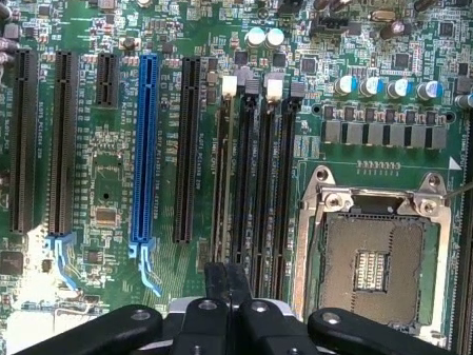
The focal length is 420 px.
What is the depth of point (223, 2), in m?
0.202
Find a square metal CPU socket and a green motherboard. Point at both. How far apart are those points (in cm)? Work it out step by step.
Square metal CPU socket: at (371, 256), depth ≈ 20.5 cm
Green motherboard: at (106, 189), depth ≈ 20.7 cm
Offset in the image plane ≈ 13.6 cm
Depth offset = 20.7 - 20.5 = 0.2 cm
Total distance = √(offset in the image plane² + depth offset²) = √(13.6² + 0.2²) = 13.6 cm
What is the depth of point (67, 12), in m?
0.203
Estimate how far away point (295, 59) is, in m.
0.203
